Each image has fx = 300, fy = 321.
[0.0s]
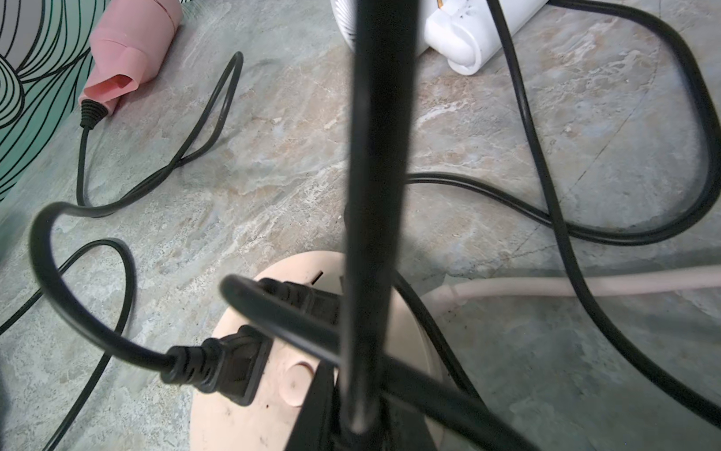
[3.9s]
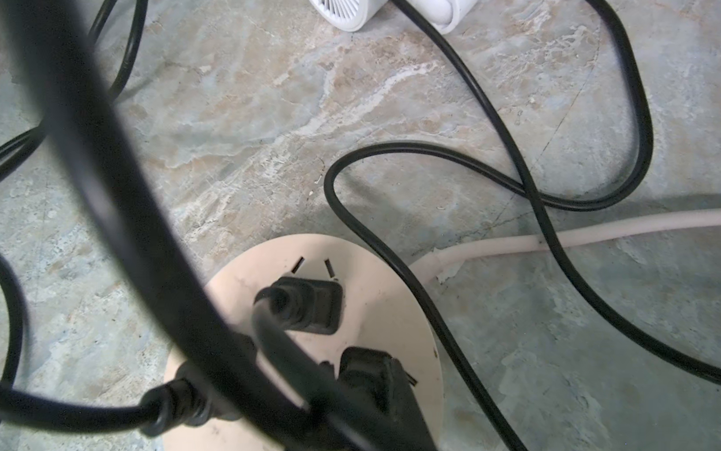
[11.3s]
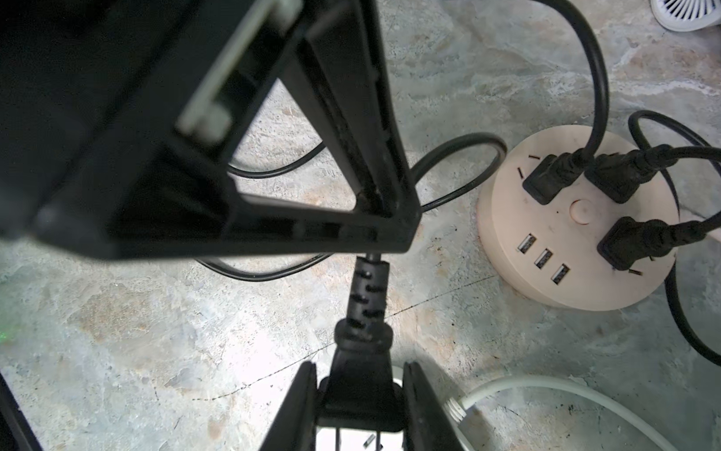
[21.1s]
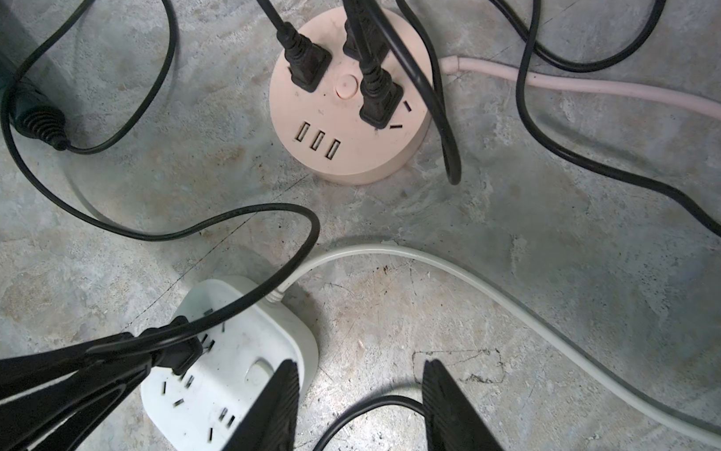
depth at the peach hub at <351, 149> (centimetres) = 18
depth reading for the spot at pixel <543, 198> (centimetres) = 19
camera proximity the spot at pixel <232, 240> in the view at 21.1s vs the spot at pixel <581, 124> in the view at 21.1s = spot at pixel <581, 124> in the view at 21.1s
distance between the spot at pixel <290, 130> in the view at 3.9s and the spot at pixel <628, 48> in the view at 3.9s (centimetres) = 19
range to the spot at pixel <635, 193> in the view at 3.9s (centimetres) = 15
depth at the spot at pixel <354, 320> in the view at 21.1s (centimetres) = 21
